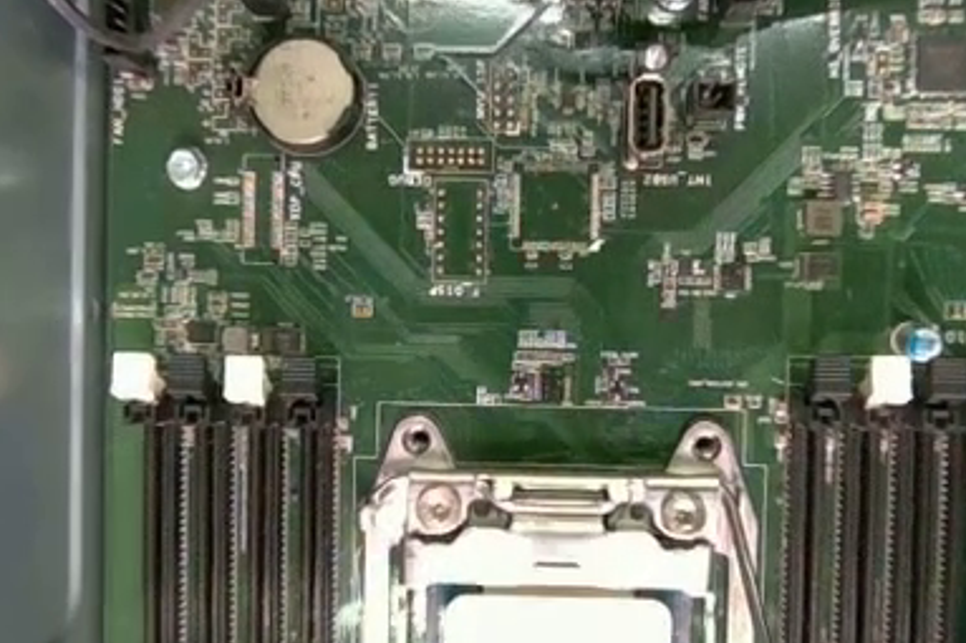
Q: What is the direct line distance between the round shiny coin battery at pixel (303,94) and the green circuit board at pixel (543,276)?
A: 57 millimeters.
Q: How wide is the round shiny coin battery, so I know how far to open the claw?
A: 20 millimeters.
Q: What distance is the cpu socket from the camera at?
A: 188 millimeters.
Q: At what distance from the camera does the round shiny coin battery appear?
A: 188 millimeters.
